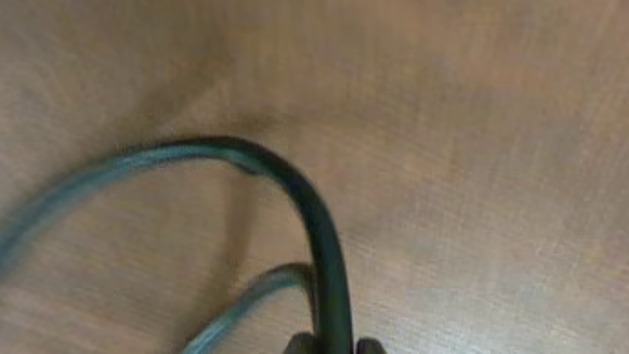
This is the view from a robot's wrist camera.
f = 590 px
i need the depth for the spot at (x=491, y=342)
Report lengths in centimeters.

16.9

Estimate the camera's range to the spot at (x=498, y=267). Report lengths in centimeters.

16.5

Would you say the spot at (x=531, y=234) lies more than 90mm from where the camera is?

yes

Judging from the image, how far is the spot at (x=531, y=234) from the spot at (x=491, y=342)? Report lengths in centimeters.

3.3

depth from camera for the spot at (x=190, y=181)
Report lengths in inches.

6.2

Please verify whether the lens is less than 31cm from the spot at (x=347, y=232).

yes

